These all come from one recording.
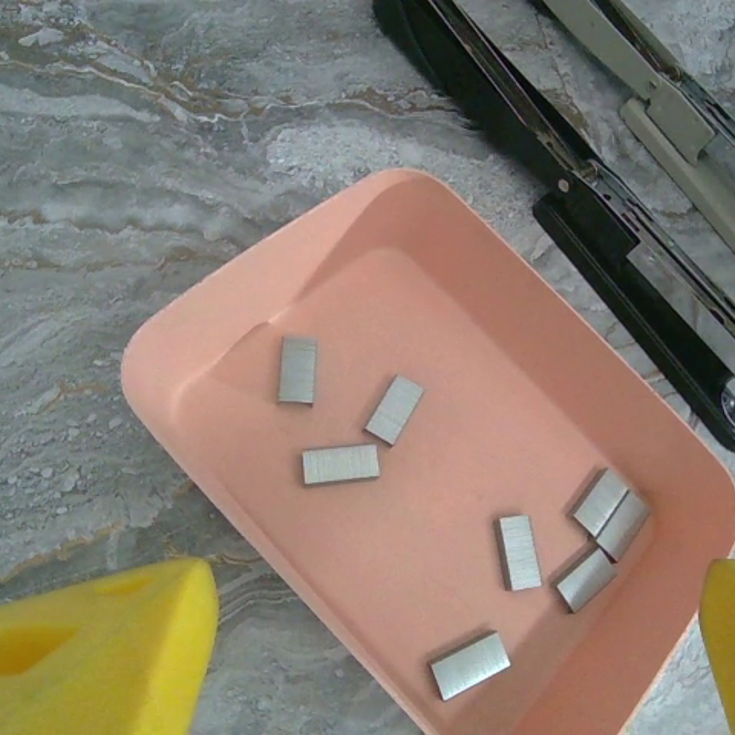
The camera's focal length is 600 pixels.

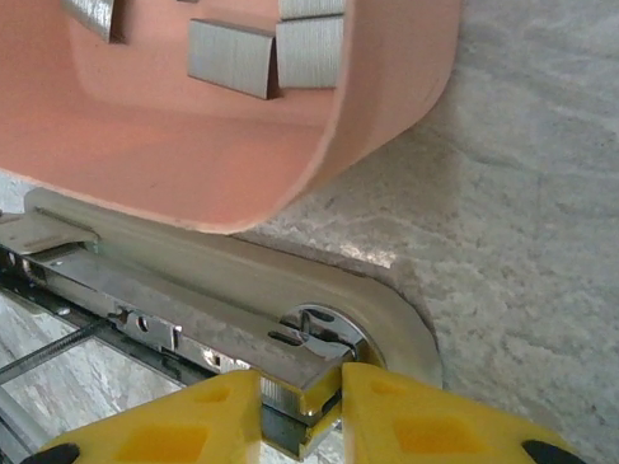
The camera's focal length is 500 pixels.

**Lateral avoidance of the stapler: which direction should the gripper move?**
right

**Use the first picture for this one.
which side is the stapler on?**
right

